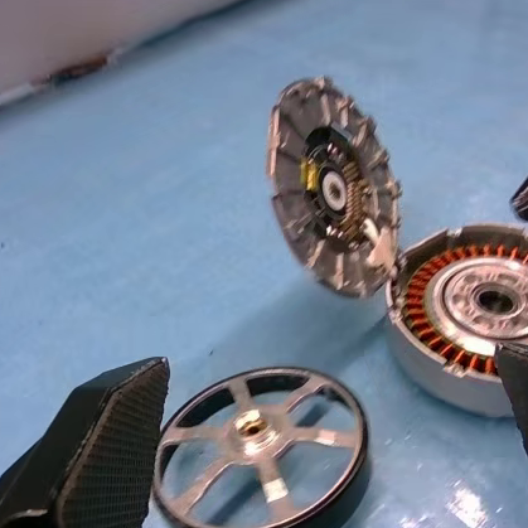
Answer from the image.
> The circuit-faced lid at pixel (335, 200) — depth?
Roughly 21.2 cm
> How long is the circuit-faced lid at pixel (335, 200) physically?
Roughly 9.1 cm
